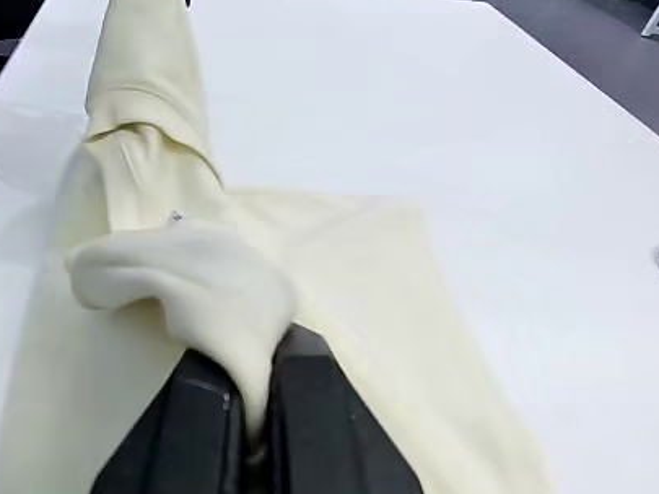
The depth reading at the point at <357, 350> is 0.26 metres.
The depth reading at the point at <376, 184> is 0.39 metres.
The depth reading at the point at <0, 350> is 0.21 metres.
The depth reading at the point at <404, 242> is 0.34 metres.
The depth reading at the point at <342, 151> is 0.42 metres.
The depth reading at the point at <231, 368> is 0.07 metres.
